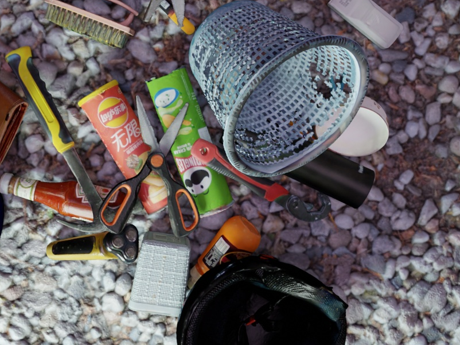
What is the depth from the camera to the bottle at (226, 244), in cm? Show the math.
Edge pixels: (188, 278), (260, 236)
True size across the line of sight ≈ 13.8 cm
Size in pixels = √((260 - 188)² + (278 - 236)²) = 83 px
Focal length ≈ 530 px
Depth = focal length · true size / size in pixels = 530 · 13.8 / 83 = 88.1 cm
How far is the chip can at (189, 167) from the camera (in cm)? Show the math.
Edge pixels: (165, 75), (215, 213)
True size across the line of sight ≈ 23.7 cm
Size in pixels = √((215 - 165)² + (213 - 75)²) = 147 px
Depth = focal length · true size / size in pixels = 530 · 23.7 / 147 = 85.4 cm
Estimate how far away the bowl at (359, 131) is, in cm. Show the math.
Edge pixels: (376, 101), (339, 154)
True size across the line of sight ≈ 10.3 cm
Size in pixels = √((376 - 339)² + (154 - 101)²) = 65 px
Depth = focal length · true size / size in pixels = 530 · 10.3 / 65 = 84.0 cm
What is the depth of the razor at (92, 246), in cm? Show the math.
Edge pixels: (46, 247), (139, 247)
True size across the line of sight ≈ 14.8 cm
Size in pixels = 139 - 46 = 93 px
Depth = focal length · true size / size in pixels = 530 · 14.8 / 93 = 84.3 cm
